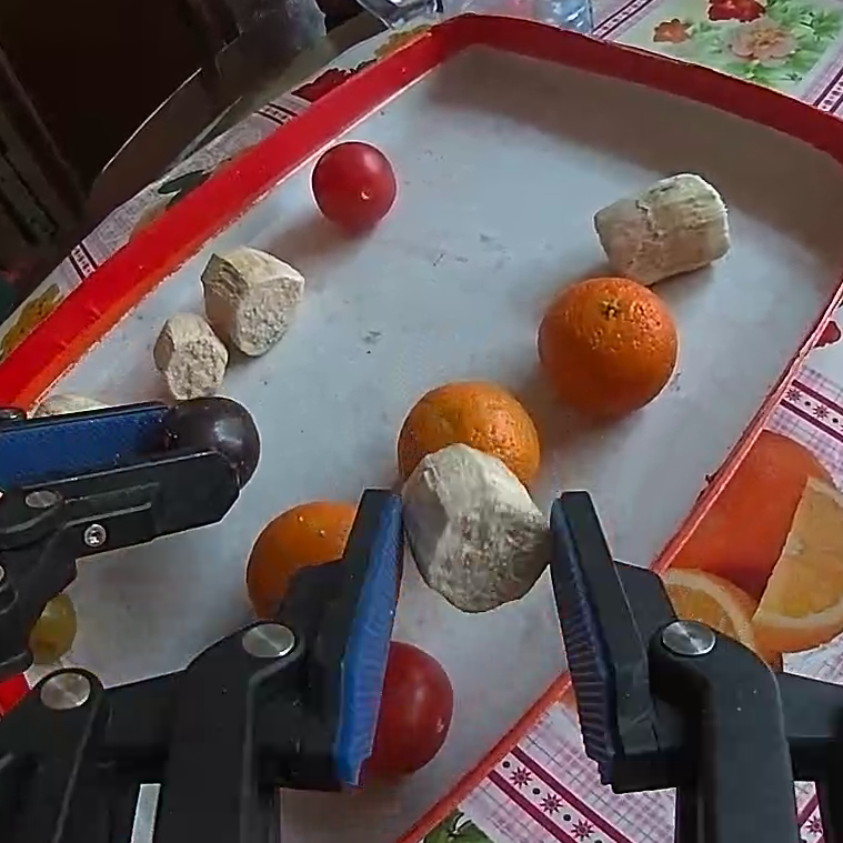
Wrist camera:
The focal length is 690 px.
If the camera were centred on the dark fruit at 221,424 and should pan to centre the pale chunk at 672,229, which pan direction would be an error, right or left? left
Looking through the back of a transparency of this image, is the beige chunk at 252,289 on the right or left of the pale chunk at 672,229? right
If this photo were turned upside down, which would then appear higher in it: the dark fruit at 221,424 or the pale chunk at 672,229? the dark fruit
